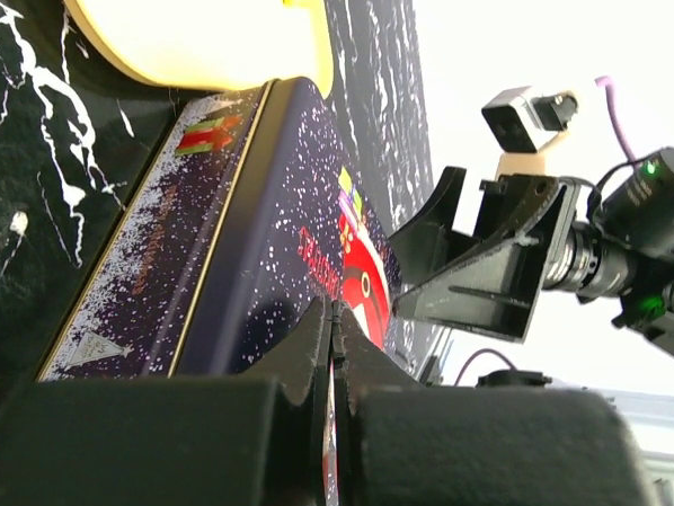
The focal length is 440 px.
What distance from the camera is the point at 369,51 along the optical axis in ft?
1.543

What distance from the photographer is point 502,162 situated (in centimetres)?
33.2

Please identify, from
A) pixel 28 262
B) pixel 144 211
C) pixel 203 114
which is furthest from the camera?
pixel 203 114

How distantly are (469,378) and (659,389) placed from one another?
31.9 centimetres

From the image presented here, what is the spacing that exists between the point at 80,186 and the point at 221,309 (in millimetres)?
77

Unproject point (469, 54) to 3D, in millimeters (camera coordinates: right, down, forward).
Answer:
(225, -338, 745)

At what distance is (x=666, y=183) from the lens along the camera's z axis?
0.888 ft

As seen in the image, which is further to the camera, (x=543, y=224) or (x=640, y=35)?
(x=640, y=35)

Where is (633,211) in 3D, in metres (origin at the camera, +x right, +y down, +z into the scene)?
(0.198, -0.028, 0.290)

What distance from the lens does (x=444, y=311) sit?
26.4 centimetres

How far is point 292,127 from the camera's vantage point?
16.2cm

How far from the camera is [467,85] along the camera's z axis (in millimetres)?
755

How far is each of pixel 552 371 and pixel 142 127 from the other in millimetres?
840

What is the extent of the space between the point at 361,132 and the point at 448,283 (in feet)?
0.733

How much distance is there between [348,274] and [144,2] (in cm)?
14.2

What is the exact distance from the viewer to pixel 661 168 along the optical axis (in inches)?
10.74

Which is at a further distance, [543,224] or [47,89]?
[543,224]

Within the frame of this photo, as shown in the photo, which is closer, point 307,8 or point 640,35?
point 307,8

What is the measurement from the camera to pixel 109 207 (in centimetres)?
16.3

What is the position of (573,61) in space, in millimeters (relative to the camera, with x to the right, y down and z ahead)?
(376, -305, 694)

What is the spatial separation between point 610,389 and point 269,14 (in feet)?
2.741

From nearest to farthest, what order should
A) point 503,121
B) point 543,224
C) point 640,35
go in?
point 543,224 < point 503,121 < point 640,35

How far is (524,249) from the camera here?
0.875 feet
